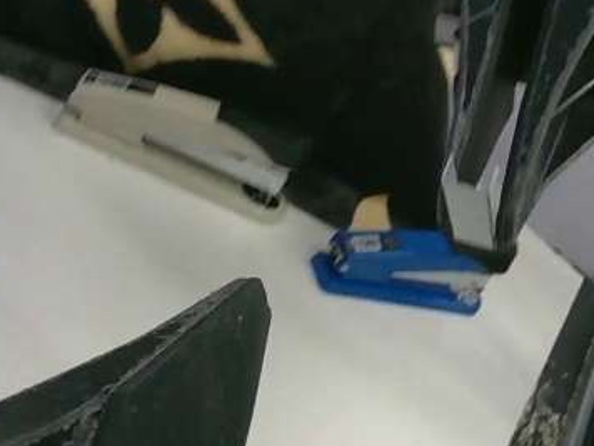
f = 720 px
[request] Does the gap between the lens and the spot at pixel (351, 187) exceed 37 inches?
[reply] no
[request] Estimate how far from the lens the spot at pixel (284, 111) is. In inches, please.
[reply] roughly 19.9 inches
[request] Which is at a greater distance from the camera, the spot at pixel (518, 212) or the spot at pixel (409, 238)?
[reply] the spot at pixel (409, 238)
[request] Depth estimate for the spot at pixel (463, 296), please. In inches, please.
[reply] roughly 21.7 inches
